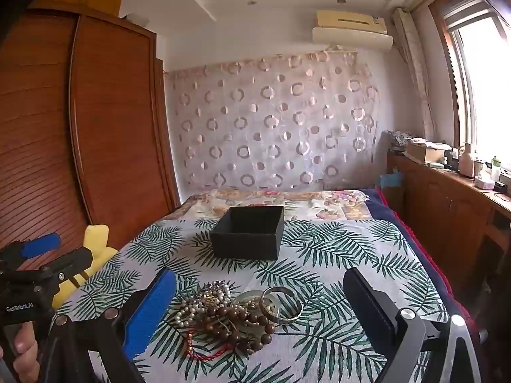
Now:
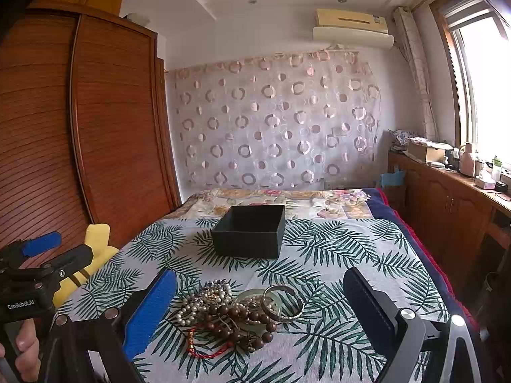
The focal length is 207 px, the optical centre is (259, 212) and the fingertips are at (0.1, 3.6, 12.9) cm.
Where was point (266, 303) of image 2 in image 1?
[265, 304]
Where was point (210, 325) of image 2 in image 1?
[208, 327]
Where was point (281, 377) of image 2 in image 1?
[280, 379]
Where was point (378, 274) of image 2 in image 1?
[377, 275]
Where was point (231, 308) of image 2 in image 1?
[229, 309]
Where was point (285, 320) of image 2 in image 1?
[284, 322]
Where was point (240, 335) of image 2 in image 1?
[238, 337]
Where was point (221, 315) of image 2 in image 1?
[220, 317]
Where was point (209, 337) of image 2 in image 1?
[208, 339]
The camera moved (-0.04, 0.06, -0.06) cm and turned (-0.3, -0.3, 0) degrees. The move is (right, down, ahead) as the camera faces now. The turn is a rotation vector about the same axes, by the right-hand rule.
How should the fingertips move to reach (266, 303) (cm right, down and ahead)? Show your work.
Match in image 1: (265, 304)
Lens distortion: small
Without the rotation = (265, 304) rotated by (0.3, 0.3, 0) degrees = (266, 303)
Disparity in x = 266 - 266 = 0 px, too small to triangulate
Depth ≈ 27.5 cm
Right of the camera ≈ 1.0 cm
Down from the camera ≈ 12.9 cm
From the fingertips = (right, down, depth) - fingertips = (1.0, 12.9, 27.5) - (0.1, 3.6, 12.9) = (0.9, 9.3, 14.6) cm
Is that point where the fingertips would close? no
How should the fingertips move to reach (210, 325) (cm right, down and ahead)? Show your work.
Match in image 1: (208, 327)
Lens distortion: too large to triangulate
Depth ≈ 23.4 cm
Right of the camera ≈ -6.4 cm
Down from the camera ≈ 14.7 cm
From the fingertips = (right, down, depth) - fingertips = (-6.4, 14.7, 23.4) - (0.1, 3.6, 12.9) = (-6.5, 11.1, 10.5) cm
Is that point where the fingertips would close? no
